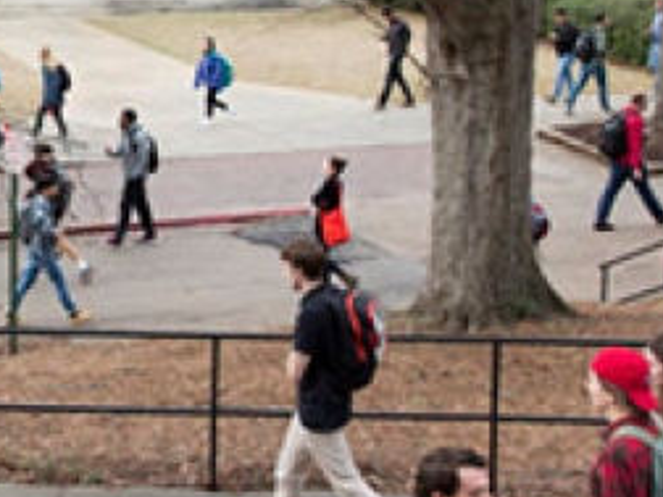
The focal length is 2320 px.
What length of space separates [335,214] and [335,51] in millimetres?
16738

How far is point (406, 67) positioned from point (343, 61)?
1.16 meters

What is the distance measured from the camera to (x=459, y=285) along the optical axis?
15632 mm

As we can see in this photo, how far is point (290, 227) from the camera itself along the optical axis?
24012mm

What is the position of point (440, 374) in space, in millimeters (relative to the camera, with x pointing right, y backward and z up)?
(674, -14303, -779)

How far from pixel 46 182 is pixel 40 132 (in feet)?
31.1

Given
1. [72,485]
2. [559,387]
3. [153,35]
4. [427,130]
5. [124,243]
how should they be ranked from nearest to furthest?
[72,485]
[559,387]
[124,243]
[427,130]
[153,35]

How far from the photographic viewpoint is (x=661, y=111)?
27.8 m

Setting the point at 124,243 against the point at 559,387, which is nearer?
the point at 559,387

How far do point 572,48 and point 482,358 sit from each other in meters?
17.2

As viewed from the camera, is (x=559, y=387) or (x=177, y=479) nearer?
(x=177, y=479)

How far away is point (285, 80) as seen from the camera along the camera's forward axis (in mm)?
34620

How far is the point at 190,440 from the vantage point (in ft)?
41.9

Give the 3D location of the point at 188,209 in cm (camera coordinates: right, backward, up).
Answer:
(-154, -2495, 42)

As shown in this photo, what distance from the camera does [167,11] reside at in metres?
41.9

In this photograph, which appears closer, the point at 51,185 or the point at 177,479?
the point at 177,479

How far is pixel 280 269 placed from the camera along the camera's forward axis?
22083 mm

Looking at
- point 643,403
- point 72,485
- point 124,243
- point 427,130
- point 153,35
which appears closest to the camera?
point 643,403

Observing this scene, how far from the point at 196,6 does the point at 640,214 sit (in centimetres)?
1889

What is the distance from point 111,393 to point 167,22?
2692 centimetres

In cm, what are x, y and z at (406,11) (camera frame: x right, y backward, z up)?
(133, -4113, 419)

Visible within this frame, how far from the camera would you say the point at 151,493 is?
1164 centimetres

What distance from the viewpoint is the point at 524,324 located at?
15646mm
